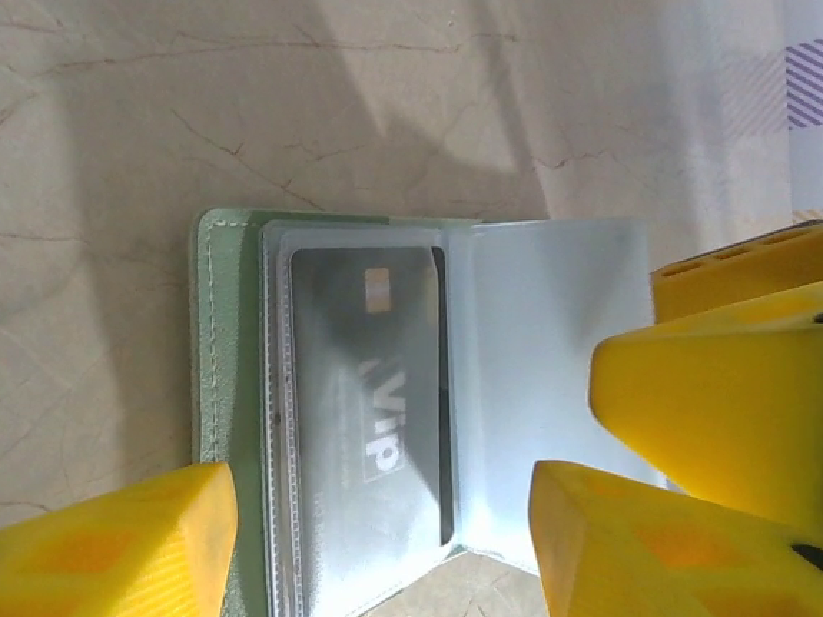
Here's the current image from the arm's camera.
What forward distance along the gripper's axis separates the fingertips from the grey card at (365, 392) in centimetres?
4.4 centimetres
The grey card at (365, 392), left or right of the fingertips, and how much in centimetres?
left: 0.3 centimetres
